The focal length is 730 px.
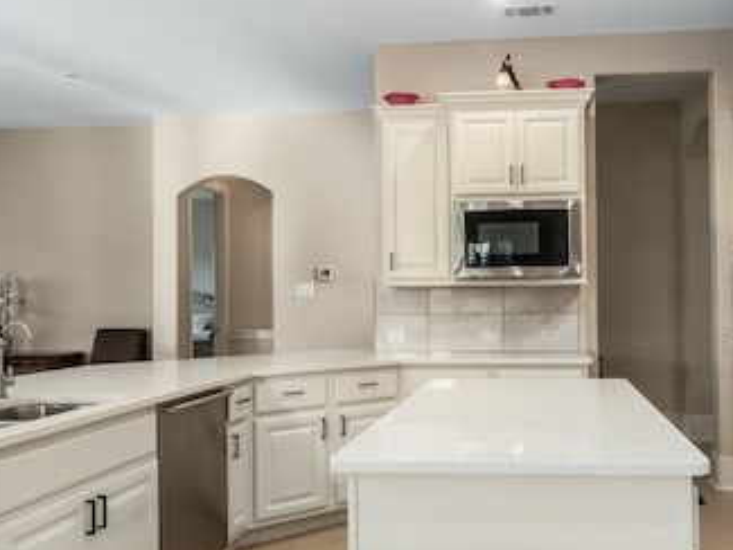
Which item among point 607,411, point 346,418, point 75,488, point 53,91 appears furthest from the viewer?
point 53,91

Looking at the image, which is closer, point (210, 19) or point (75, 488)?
point (75, 488)

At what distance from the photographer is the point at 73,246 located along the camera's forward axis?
24.2 ft

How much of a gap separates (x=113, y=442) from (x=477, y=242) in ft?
7.26

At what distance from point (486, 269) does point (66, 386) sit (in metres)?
2.13

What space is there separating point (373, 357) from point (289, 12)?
79.7 inches

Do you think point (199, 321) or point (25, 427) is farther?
point (199, 321)

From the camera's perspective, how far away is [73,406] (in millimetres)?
2675

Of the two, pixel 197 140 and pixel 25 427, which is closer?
pixel 25 427

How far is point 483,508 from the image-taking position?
1488mm

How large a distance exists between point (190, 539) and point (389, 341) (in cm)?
192

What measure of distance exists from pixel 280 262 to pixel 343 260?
56 cm

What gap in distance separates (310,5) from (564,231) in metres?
1.89

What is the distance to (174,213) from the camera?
6653 mm

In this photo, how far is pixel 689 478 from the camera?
139 centimetres

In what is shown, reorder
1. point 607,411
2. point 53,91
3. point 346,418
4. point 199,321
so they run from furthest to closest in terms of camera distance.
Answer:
point 199,321, point 53,91, point 346,418, point 607,411

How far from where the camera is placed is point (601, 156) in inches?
231

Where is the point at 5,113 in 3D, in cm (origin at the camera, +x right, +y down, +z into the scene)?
(-304, -138, 697)

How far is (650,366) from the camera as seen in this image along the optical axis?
574 cm

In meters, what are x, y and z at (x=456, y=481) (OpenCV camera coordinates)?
(0.19, 0.43, 1.50)

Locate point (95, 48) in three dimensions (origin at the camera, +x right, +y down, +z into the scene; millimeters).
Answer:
(-1678, -1437, 5067)

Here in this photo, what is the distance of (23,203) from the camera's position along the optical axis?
749cm

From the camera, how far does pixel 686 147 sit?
565 cm
